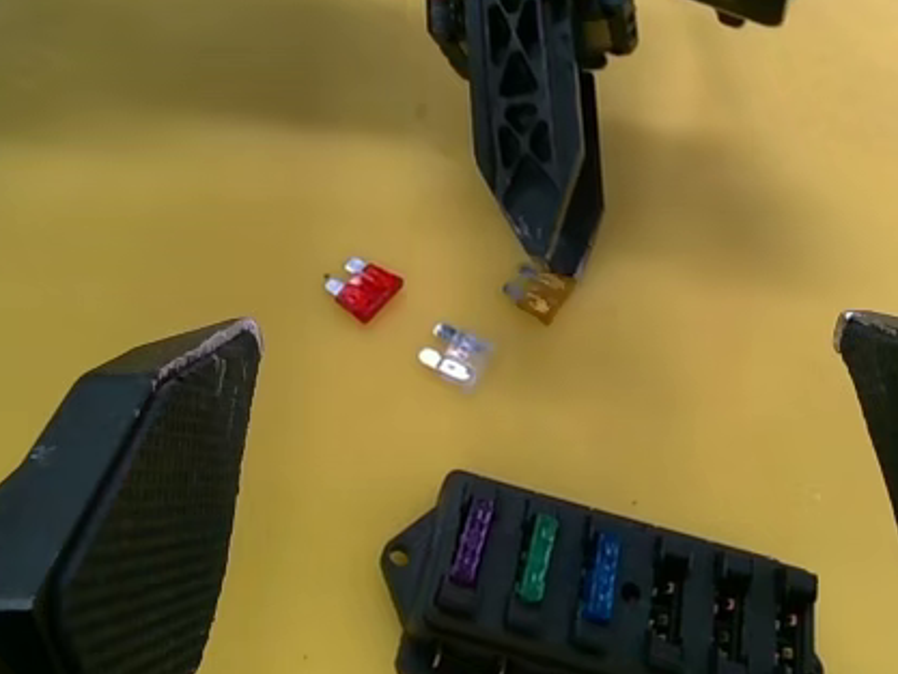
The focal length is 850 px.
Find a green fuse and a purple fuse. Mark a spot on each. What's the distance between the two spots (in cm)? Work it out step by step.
Green fuse: at (530, 591), depth ≈ 18.3 cm
Purple fuse: at (483, 509), depth ≈ 19.5 cm
Difference in the image plane ≈ 1.8 cm
Depth difference = 19.5 − 18.3 = 1.2 cm
Straight-line distance = √(difference in the image plane² + depth difference²) = √(1.8² + 1.2²) = 2.2 cm
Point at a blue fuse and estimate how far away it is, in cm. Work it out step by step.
Position in the image: (597, 606)
Edge pixels: (595, 623), (609, 534)
Apparent size = √((609 − 595)² + (623 − 534)²) = 90 px
Physical size ≈ 2.0 cm
Depth = focal length × physical size ÷ apparent size = 850 × 2.0 ÷ 90 = 18.9 cm
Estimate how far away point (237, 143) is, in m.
0.273
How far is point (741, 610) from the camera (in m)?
0.192
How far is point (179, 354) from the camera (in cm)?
8.2
